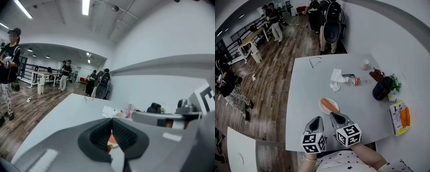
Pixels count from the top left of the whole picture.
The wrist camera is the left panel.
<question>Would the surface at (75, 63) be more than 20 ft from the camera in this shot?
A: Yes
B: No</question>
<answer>B</answer>
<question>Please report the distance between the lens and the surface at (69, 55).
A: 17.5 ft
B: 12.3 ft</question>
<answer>B</answer>
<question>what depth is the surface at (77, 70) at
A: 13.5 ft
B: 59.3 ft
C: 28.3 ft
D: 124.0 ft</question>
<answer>A</answer>
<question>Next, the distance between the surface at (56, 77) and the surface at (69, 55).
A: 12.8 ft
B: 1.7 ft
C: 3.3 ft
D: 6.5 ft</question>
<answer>D</answer>
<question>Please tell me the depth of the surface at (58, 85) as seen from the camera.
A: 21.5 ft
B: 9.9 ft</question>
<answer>B</answer>
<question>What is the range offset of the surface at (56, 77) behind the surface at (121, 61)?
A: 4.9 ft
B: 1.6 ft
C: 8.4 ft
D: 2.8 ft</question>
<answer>A</answer>
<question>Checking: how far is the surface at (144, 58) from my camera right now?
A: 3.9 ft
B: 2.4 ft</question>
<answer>B</answer>
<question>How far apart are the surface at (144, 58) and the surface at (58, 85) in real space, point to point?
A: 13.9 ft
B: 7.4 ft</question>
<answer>A</answer>
